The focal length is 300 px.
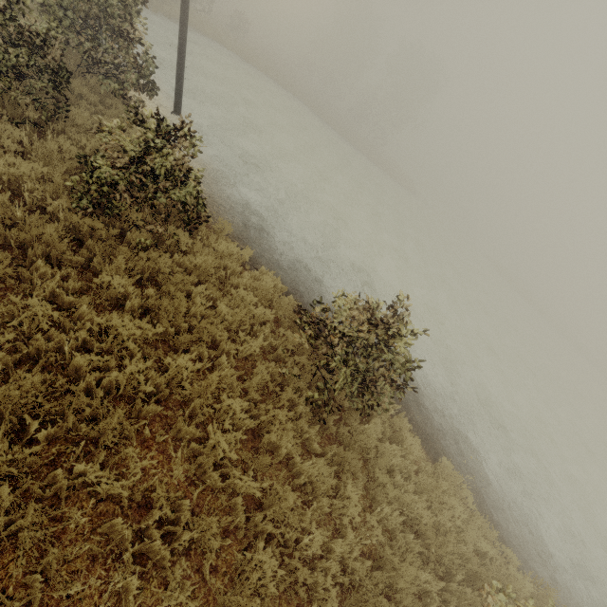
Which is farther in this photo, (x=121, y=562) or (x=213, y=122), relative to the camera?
(x=213, y=122)

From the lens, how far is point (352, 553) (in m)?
4.57

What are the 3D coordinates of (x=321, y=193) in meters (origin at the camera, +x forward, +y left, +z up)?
(17.50, -1.01, 6.37)

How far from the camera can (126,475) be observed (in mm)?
3674

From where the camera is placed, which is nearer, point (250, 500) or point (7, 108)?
point (250, 500)

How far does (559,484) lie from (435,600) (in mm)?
10680

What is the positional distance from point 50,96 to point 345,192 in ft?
57.3

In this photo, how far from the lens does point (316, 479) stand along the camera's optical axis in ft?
16.3

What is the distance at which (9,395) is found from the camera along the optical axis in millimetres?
3285

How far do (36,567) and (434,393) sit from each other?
986cm

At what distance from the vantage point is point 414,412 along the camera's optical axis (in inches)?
332

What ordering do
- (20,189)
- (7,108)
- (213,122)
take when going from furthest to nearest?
(213,122) → (7,108) → (20,189)

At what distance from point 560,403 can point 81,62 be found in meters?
30.5

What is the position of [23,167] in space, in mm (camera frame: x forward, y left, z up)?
(4922, 4545, 2207)

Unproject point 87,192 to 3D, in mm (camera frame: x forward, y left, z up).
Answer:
(5105, 3630, 1875)

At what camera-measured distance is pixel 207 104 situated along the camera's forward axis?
48.8 feet

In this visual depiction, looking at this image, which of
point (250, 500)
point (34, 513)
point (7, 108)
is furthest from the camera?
point (7, 108)

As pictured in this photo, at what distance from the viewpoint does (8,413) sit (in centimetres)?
311

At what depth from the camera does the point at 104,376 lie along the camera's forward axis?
3.97 metres

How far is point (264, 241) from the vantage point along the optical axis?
9477 mm

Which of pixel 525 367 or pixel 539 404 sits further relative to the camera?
pixel 525 367

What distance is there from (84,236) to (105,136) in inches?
73.1
